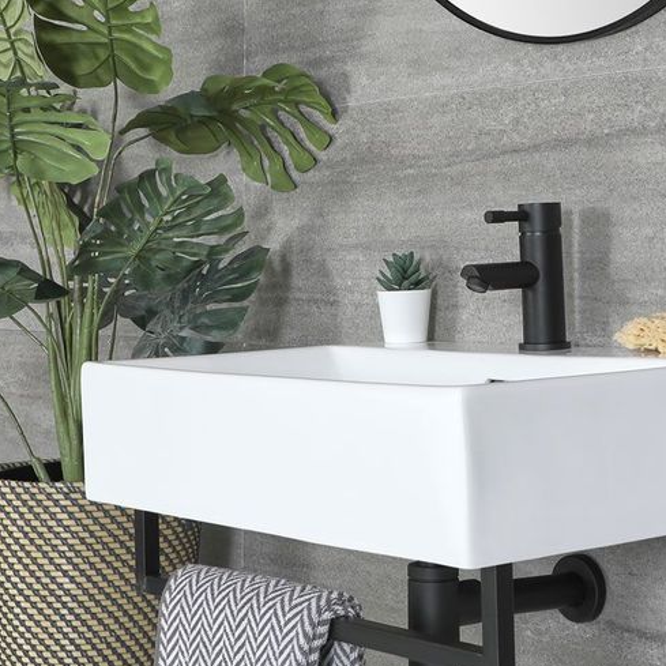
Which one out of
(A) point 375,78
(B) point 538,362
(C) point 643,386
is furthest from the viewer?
(A) point 375,78

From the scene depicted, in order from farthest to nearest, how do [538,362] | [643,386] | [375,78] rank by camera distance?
1. [375,78]
2. [538,362]
3. [643,386]

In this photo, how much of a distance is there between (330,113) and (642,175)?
1.65 feet

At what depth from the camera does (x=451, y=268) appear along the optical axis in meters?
1.70

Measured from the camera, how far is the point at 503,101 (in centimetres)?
163

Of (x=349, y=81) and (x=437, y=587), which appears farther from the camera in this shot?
(x=349, y=81)

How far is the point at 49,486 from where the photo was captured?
181cm

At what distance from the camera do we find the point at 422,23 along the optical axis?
1.72 m

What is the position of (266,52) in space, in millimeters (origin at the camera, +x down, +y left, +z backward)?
(-394, 93, -1957)

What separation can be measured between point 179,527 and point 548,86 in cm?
77

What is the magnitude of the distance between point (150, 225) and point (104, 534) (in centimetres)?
41

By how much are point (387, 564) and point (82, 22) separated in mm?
807

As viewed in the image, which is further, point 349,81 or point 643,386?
point 349,81

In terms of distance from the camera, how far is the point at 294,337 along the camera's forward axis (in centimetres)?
192

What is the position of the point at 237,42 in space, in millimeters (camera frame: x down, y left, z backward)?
(-416, 136, -2002)

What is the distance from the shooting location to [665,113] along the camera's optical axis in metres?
1.46

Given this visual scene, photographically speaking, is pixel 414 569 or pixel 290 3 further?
pixel 290 3

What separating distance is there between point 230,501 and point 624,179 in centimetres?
57

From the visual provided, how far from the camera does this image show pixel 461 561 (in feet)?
3.43

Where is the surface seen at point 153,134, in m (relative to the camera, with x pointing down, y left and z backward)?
(-0.27, 0.24, -1.90)

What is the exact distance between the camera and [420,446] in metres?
1.08

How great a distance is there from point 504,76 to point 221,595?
69 centimetres

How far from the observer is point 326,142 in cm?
185
